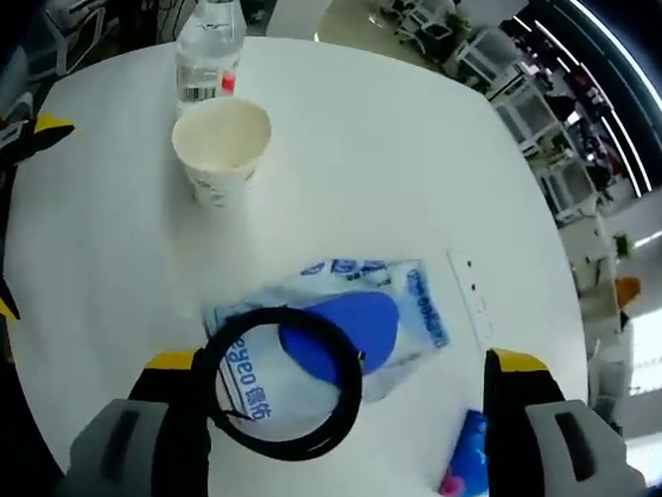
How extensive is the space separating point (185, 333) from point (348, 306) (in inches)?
5.70

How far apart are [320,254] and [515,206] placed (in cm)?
48.3

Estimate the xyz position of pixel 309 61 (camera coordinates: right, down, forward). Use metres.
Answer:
(-0.041, -0.313, 0.334)

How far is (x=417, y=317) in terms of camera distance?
242 millimetres

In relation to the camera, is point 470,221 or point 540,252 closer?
point 470,221

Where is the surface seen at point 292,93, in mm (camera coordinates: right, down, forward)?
(-56, -213, 295)

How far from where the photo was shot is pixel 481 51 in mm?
1600

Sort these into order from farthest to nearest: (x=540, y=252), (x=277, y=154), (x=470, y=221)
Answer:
(x=540, y=252), (x=470, y=221), (x=277, y=154)

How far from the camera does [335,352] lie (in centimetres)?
19.8

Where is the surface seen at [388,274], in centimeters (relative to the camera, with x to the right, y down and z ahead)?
(5.8, 2.6, 24.7)

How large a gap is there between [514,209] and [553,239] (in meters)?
0.275

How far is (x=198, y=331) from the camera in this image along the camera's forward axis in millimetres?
180

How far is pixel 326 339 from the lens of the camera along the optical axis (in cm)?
19.3

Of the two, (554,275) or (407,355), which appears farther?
(554,275)

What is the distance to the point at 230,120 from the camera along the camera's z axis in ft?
0.550

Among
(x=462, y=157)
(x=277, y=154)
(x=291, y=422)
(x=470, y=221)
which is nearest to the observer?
(x=291, y=422)

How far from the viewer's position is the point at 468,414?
0.242m

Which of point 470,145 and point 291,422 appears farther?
point 470,145

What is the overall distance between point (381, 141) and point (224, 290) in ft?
0.913

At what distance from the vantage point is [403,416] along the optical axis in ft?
0.716

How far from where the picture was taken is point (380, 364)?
0.210 meters

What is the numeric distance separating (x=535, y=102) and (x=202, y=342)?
2.639 m

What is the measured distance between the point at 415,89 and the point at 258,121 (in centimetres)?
42.7
